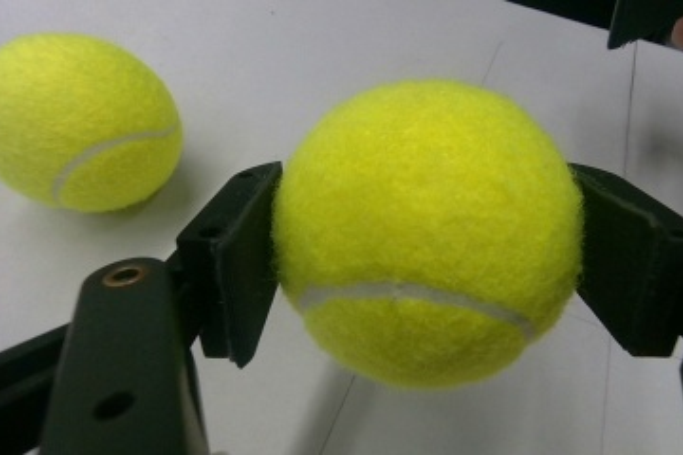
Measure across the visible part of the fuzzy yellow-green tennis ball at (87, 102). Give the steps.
Physical size ≈ 6.2 cm
Endpoints: (87, 36), (87, 211)
Size in the image = 211 - 36 = 175 px
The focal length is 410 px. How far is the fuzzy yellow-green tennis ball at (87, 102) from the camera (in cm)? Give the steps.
Depth = focal length × physical size / size in the image = 410 × 6.2 / 175 = 14.5 cm
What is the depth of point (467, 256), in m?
0.06
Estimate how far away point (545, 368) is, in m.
0.16
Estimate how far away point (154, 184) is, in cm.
16.7
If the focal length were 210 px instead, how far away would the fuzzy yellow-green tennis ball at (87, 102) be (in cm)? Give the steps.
Depth = focal length × physical size / size in the image = 210 × 6.2 / 175 = 7.4 cm
